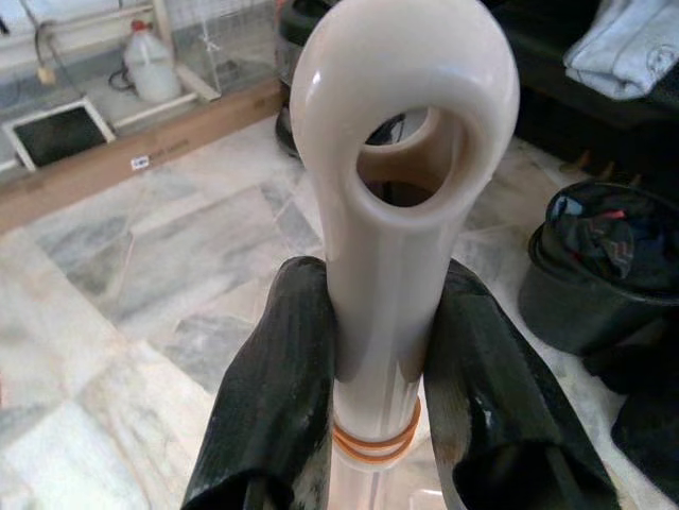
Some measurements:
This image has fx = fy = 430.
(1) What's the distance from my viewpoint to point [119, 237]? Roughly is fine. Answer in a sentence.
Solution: Looking through the camera, point [119, 237] is about 1106 millimetres away.
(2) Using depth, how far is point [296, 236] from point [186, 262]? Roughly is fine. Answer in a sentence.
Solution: The segment joining point [296, 236] and point [186, 262] has a length of 279 millimetres.
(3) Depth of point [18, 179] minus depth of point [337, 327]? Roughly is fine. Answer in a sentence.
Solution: Seen from the camera, point [18, 179] lies further off than point [337, 327] by about 1049 millimetres.
